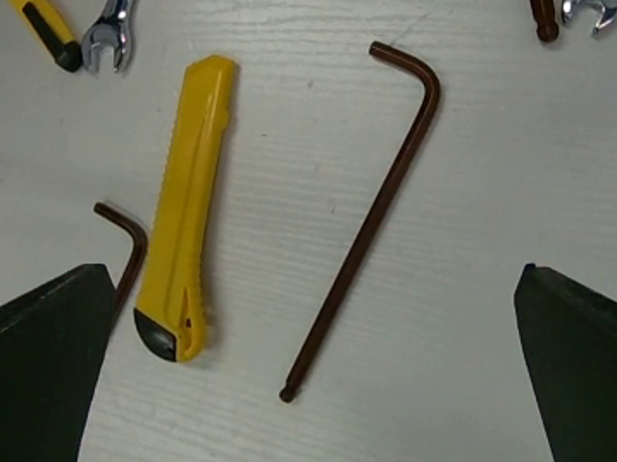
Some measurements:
Q1. To bring the long dark hex key near (373, 218) toward the short hex key near (131, 269), should the gripper drag it leftward in the image?
A1. Yes

Q2. Measuring each object's horizontal distance from the right edge of the image, which is closer, the long dark hex key near (373, 218) or the short hex key near (131, 269)?
A2. The long dark hex key

Q3. Would you agree or disagree that, from the camera's view, the yellow knife near (186, 206) is not on the gripper's right?
A3. Agree

